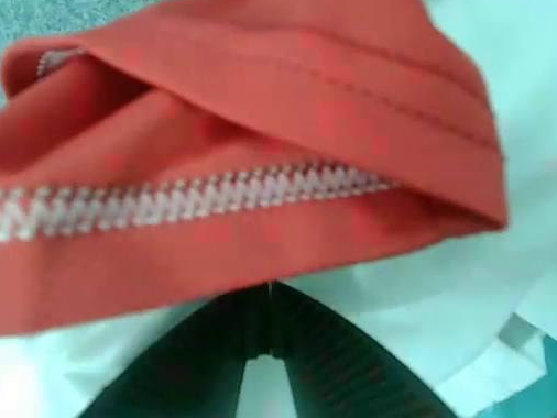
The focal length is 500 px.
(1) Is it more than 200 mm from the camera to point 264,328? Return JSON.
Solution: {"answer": false}
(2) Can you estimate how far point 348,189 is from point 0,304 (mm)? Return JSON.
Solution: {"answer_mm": 51}
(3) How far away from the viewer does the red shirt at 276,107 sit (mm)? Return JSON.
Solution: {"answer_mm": 74}
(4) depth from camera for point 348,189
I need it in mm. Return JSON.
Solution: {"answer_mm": 80}
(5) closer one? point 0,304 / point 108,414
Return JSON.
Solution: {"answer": "point 0,304"}
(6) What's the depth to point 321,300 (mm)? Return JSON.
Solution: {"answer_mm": 128}
